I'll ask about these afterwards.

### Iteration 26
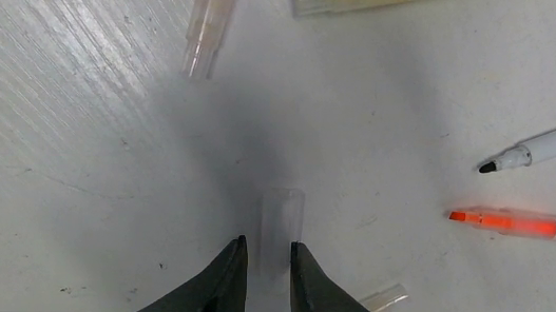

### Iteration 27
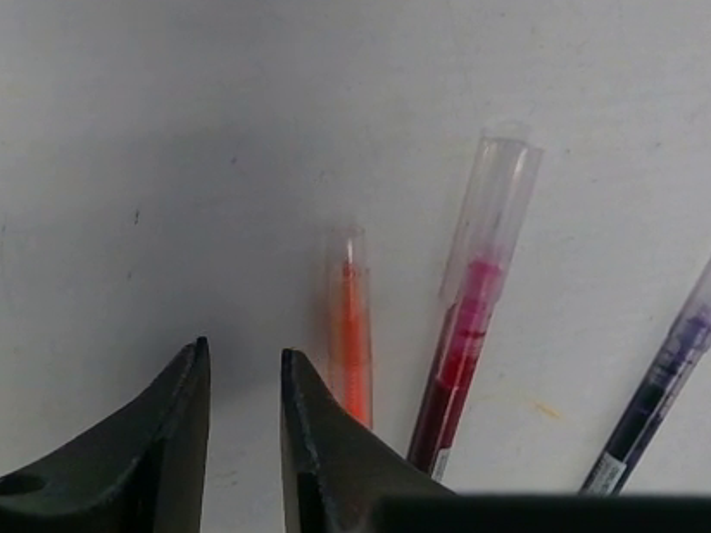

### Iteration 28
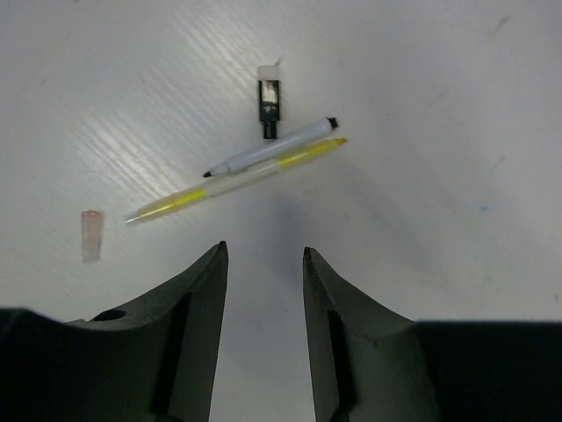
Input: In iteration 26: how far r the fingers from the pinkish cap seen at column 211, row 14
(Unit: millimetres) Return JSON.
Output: {"estimate_mm": 79}
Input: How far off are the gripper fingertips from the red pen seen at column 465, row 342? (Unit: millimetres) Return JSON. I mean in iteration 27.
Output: {"estimate_mm": 62}
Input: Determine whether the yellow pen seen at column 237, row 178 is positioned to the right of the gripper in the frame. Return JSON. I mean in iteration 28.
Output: {"estimate": false}
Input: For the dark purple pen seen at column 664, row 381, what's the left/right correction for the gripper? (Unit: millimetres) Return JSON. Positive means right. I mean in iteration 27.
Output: {"right_mm": 133}
